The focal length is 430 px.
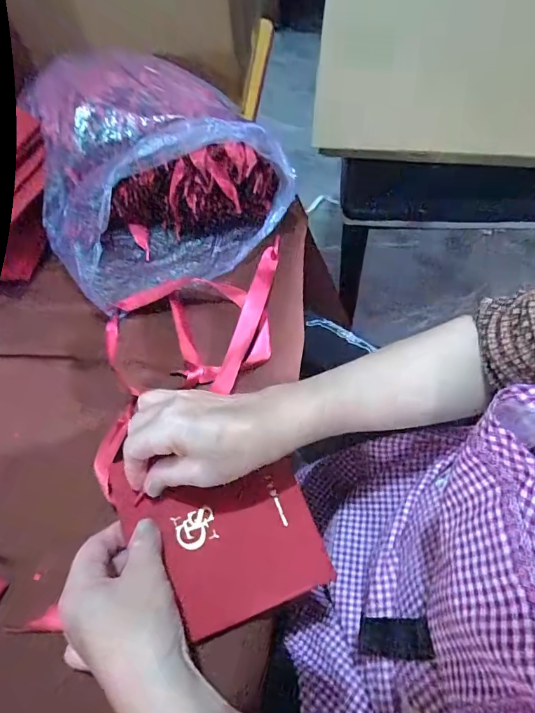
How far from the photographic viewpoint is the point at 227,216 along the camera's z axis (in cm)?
48.4

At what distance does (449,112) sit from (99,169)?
0.510 m

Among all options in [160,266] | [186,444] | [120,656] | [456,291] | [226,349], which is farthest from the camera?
[456,291]

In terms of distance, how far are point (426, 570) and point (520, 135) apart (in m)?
0.654

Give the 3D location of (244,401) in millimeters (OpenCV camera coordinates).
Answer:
(-16, 32, 311)

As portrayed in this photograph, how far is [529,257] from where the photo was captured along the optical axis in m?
1.022

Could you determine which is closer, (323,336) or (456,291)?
(323,336)

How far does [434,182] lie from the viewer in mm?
630

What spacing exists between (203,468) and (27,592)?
0.180 meters

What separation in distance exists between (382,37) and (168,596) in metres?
0.639

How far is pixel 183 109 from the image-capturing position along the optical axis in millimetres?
493

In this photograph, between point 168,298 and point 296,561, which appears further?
point 168,298

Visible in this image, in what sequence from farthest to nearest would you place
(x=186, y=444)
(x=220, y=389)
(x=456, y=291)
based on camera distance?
1. (x=456, y=291)
2. (x=220, y=389)
3. (x=186, y=444)

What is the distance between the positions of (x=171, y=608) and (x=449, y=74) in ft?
2.218

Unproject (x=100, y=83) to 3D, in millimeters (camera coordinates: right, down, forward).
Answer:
(-176, -288, 456)

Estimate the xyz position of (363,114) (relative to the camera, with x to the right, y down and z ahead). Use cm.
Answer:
(15.4, -38.9, 69.4)

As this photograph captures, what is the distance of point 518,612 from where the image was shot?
0.668 ft

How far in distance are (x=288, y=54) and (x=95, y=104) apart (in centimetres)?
146.8

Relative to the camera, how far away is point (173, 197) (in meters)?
0.483

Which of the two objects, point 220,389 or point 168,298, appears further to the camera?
point 168,298

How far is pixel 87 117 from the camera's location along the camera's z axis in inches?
17.56

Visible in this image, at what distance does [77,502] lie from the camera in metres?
0.371

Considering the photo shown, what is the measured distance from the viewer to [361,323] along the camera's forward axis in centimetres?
112.0
